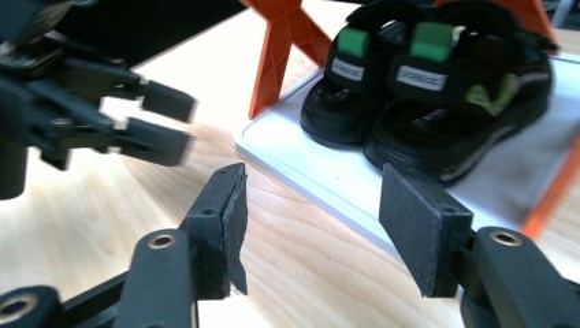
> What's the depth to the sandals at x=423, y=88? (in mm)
Around 193 millimetres.
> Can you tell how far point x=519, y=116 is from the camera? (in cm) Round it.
Around 21 centimetres.
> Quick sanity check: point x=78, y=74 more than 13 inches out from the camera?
Nope.
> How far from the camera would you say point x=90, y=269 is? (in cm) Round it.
Around 23 centimetres.
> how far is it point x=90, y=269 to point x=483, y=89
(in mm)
Around 307 millimetres.
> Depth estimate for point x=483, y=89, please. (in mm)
Around 188 millimetres.
